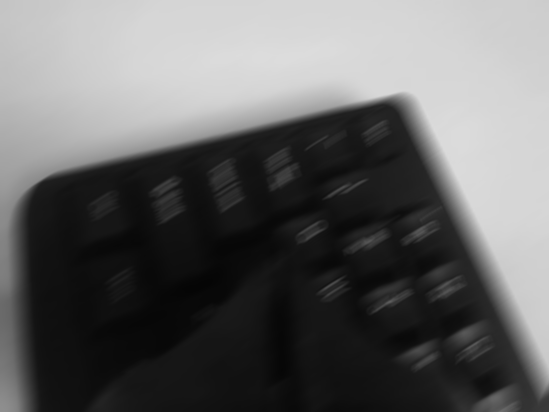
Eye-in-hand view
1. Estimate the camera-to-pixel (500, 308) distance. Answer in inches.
Roughly 5.3 inches
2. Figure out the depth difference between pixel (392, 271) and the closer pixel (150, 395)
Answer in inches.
Roughly 3.3 inches
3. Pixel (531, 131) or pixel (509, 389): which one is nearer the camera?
Pixel (509, 389)
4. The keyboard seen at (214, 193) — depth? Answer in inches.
Roughly 5.3 inches
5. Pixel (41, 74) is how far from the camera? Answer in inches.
Roughly 6.2 inches
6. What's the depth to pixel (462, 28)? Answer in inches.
Roughly 7.9 inches
